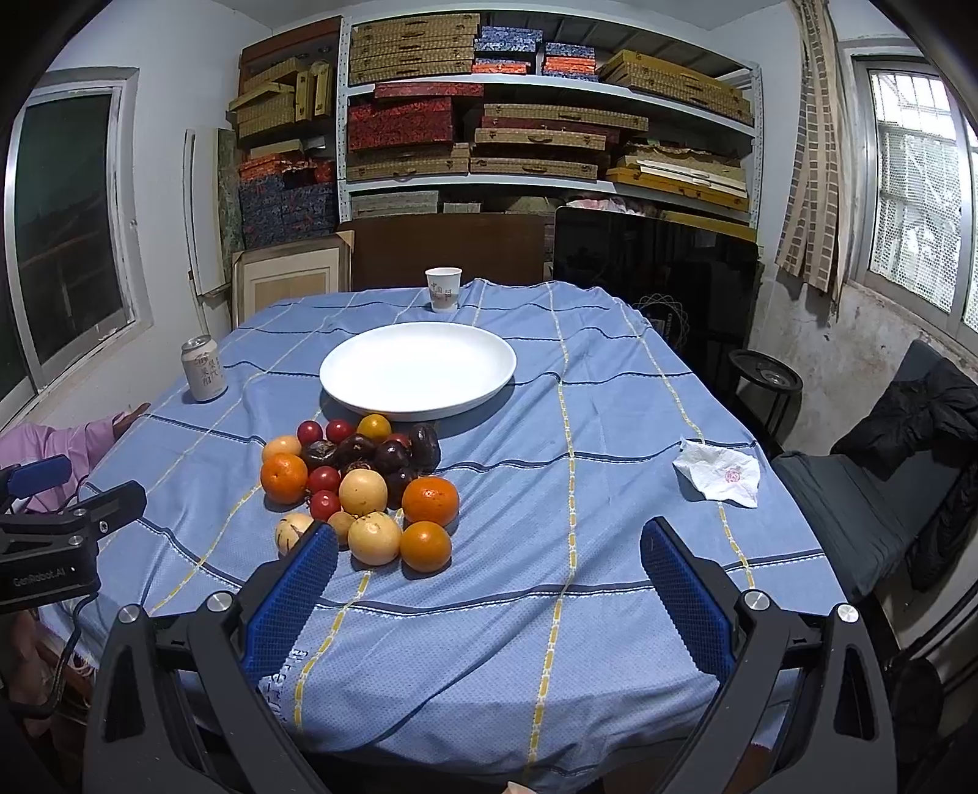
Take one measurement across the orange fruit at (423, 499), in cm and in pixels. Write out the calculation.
Physical span ≈ 4.5 cm
Endpoints: (402, 497), (458, 503)
Span in pixels = √((458 − 402)² + (503 − 497)²) = 56 px
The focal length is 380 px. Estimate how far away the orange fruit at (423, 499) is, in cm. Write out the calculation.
Depth = focal length × physical span / span in pixels = 380 × 4.5 / 56 = 30.5 cm
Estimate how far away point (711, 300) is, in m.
1.461
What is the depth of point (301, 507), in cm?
30.7
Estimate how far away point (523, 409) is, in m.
0.442
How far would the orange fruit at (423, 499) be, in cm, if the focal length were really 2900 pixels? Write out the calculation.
Depth = focal length × physical span / span in pixels = 2900 × 4.5 / 56 = 233.0 cm
